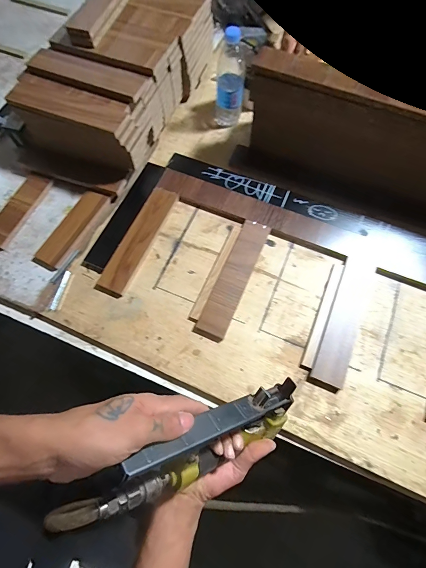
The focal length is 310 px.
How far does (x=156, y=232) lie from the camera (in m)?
0.709

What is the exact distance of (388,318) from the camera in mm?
633

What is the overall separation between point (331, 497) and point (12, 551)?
1.241 meters

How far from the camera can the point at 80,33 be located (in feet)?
2.286

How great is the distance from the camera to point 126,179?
2.454 feet

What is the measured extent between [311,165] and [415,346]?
1.522 ft

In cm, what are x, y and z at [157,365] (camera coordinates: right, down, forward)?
(-10.9, 15.9, 61.0)

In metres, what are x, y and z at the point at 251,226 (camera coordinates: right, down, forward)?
(0.086, -0.130, 0.706)

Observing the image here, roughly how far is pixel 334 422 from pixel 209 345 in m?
0.265

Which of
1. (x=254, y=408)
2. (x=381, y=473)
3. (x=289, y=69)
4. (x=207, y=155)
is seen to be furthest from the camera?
(x=207, y=155)

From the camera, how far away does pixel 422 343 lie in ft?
2.010

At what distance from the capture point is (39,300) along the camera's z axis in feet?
2.156

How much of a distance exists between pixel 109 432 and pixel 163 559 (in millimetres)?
205

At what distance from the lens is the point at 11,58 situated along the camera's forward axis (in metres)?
1.005

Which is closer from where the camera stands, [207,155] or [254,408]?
[254,408]

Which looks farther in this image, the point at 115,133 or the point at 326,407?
the point at 115,133

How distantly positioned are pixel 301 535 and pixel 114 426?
146.3 cm

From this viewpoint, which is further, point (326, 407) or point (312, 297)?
point (312, 297)

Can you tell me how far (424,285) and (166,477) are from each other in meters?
0.621

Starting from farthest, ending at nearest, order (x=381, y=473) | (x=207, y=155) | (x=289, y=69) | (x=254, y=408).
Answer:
1. (x=207, y=155)
2. (x=289, y=69)
3. (x=381, y=473)
4. (x=254, y=408)

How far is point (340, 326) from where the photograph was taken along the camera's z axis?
61.3 cm

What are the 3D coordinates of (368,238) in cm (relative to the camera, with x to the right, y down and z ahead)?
(34.1, -9.9, 68.5)

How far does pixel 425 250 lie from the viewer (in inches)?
26.76
